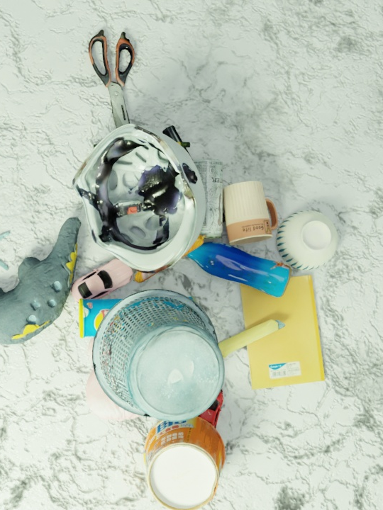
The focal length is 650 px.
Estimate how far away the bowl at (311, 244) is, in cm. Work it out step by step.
Edges: (276, 239), (339, 239)
Real span across the line of sight ≈ 12.1 cm
Span in pixels = 339 - 276 = 63 px
Distance = focal length * real span / span in pixels = 650 * 12.1 / 63 = 124.8 cm
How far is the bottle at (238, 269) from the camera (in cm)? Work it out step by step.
Edges: (190, 252), (286, 286)
Real span across the line of sight ≈ 19.1 cm
Span in pixels = sqrt((286 - 190)^2 + (286 - 252)^2) = 102 px
Distance = focal length * real span / span in pixels = 650 * 19.1 / 102 = 121.7 cm
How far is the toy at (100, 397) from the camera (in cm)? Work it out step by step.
Edges: (91, 369), (138, 417)
Real span across the line of sight ≈ 12.1 cm
Span in pixels = sqrt((138 - 91)^2 + (417 - 369)^2) = 67 px
Distance = focal length * real span / span in pixels = 650 * 12.1 / 67 = 117.4 cm
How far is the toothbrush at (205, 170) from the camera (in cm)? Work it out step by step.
Edges: (173, 125), (219, 225)
Real span across the line of sight ≈ 21.1 cm
Span in pixels = sqrt((219 - 173)^2 + (225 - 125)^2) = 110 px
Distance = focal length * real span / span in pixels = 650 * 21.1 / 110 = 124.7 cm
